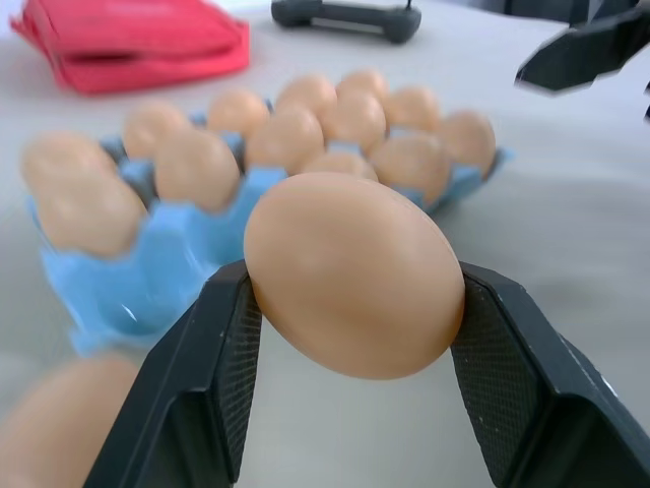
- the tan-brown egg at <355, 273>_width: 0.049m.
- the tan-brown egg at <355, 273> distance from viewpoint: 0.076m.
